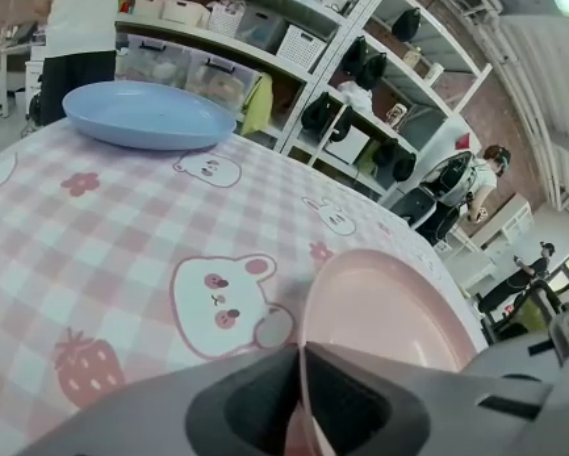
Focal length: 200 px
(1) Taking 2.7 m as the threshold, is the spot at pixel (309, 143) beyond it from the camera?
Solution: No
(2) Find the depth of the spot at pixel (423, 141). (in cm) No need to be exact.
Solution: Looks like 135 cm.
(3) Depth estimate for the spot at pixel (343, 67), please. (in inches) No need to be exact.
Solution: The depth is 41 in.
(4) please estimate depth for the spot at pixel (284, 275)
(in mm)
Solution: Somewhere near 163 mm.
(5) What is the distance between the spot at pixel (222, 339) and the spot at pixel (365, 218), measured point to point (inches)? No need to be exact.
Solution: Roughly 13 in in a straight line.
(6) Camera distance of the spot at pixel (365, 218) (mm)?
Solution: It's about 353 mm away.
